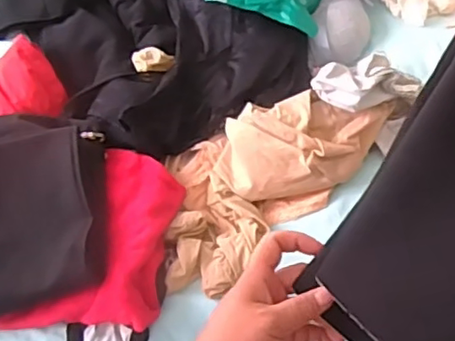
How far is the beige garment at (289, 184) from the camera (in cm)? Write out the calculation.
Edges: (171, 294), (392, 101)
Physical span ≈ 42.2 cm
Span in pixels = √((392 − 171)² + (294 − 101)²) = 293 px
Focal length ≈ 590 px
Depth = focal length × physical span / span in pixels = 590 × 42.2 / 293 = 85.0 cm
